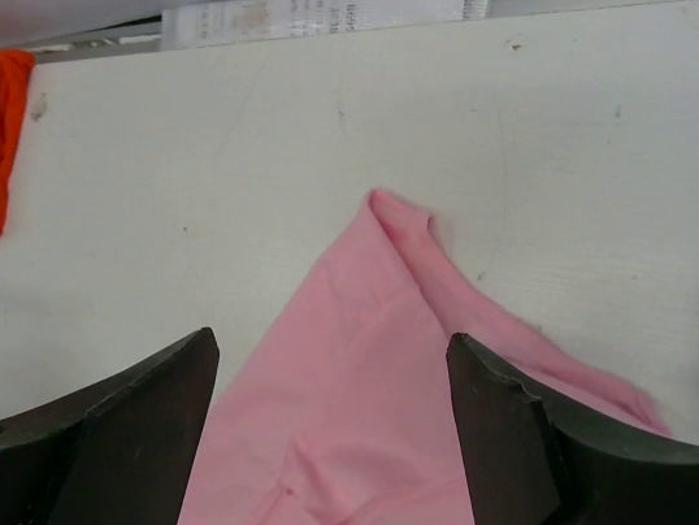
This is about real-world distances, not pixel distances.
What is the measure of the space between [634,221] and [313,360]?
23.7 centimetres

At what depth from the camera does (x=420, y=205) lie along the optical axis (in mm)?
362

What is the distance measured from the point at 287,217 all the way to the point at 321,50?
0.445 feet

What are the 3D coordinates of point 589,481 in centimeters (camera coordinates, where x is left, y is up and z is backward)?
(-3.1, -2.8, -6.4)

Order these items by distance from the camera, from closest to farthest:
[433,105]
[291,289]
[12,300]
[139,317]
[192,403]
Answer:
[192,403] → [433,105] → [291,289] → [139,317] → [12,300]

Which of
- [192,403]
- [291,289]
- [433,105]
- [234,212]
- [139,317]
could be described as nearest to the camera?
[192,403]

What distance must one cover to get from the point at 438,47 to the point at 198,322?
292 millimetres

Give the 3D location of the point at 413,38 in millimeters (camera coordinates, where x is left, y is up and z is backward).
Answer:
(-47, 163, -377)

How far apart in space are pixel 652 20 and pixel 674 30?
14 millimetres

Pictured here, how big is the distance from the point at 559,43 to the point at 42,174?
520 mm

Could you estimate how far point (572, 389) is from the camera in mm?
304

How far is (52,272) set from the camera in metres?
0.53

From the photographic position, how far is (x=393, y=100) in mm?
380

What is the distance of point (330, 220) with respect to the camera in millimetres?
393

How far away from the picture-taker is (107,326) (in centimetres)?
48.8

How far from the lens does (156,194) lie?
0.47 metres

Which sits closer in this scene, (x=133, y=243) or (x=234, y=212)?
(x=234, y=212)

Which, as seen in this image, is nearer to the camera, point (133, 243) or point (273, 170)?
point (273, 170)

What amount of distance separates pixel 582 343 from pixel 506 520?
240 mm

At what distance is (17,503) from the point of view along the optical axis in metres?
0.06

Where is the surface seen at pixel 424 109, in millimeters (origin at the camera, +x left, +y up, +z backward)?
(-53, 109, -369)

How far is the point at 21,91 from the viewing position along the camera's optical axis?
572 millimetres
